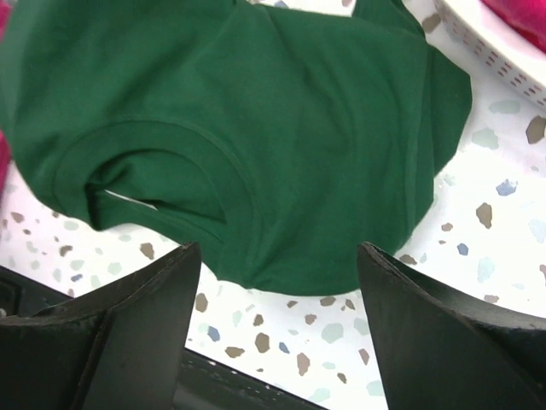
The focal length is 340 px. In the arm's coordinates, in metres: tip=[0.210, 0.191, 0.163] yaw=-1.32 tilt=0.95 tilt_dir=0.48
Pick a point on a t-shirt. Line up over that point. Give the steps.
T-shirt: at (279, 138)
Where the gripper would land: (321, 239)
Error right in the image ≈ -0.028 m
Error up in the image ≈ 0.074 m
Image right, in the arm's axes = (cos(yaw), sin(yaw)) = (cos(-1.32), sin(-1.32)) = (0.248, -0.969)
Image up, in the arm's axes = (-sin(yaw), cos(yaw)) = (0.969, 0.248)
Move = error right × image right + error up × image up = -0.028 × (0.248, -0.969) + 0.074 × (0.969, 0.248) = (0.065, 0.045) m
Goal = tip + move = (0.210, 0.191) + (0.065, 0.045) = (0.275, 0.236) m
Length of the move = √(0.065² + 0.045²) = 0.079 m
Lined up already (within 0.02 m)? 0.079 ≥ 0.02, so no
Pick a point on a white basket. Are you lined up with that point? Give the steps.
White basket: at (510, 57)
Where the gripper would land: (321, 239)
Error right in the image ≈ 0.111 m
Error up in the image ≈ 0.099 m
Image right, in the arm's axes = (cos(yaw), sin(yaw)) = (cos(-1.32), sin(-1.32)) = (0.248, -0.969)
Image up, in the arm's axes = (-sin(yaw), cos(yaw)) = (0.969, 0.248)
Move = error right × image right + error up × image up = 0.111 × (0.248, -0.969) + 0.099 × (0.969, 0.248) = (0.123, -0.083) m
Goal = tip + move = (0.210, 0.191) + (0.123, -0.083) = (0.333, 0.108) m
Length of the move = √(0.123² + (-0.083)²) = 0.148 m
Lined up (within 0.02 m)? 0.148 ≥ 0.02, so no
